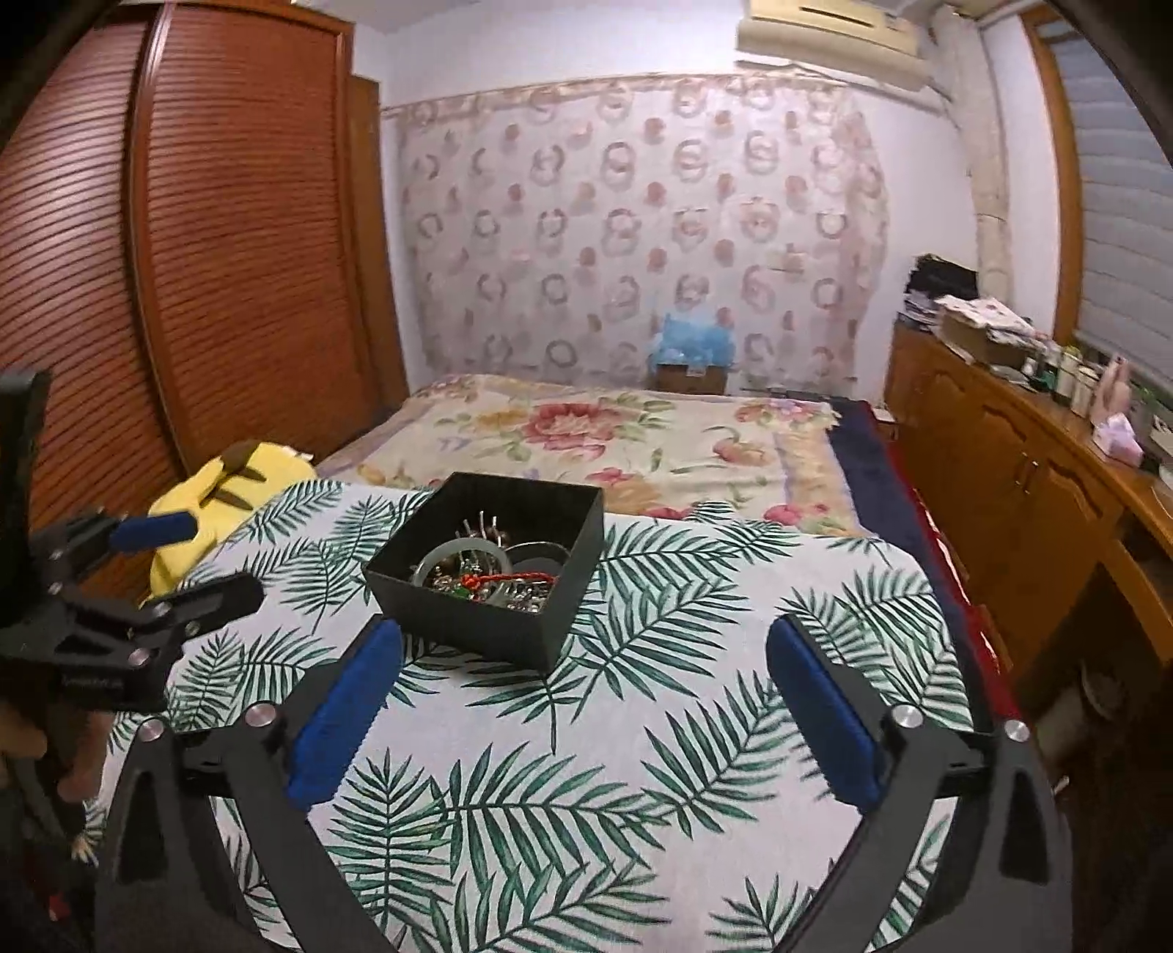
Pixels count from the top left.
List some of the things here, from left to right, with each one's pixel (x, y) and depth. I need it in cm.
- yellow plush toy: [233, 484], 61.6 cm
- silver bangle: [449, 548], 31.5 cm
- silver bangle: [518, 553], 34.6 cm
- patterned curtain: [552, 232], 182.5 cm
- black box: [570, 515], 34.1 cm
- floral blanket: [657, 454], 109.4 cm
- floral blanket: [657, 791], 19.3 cm
- cardboard box: [670, 378], 183.9 cm
- blue plastic bag: [699, 346], 190.3 cm

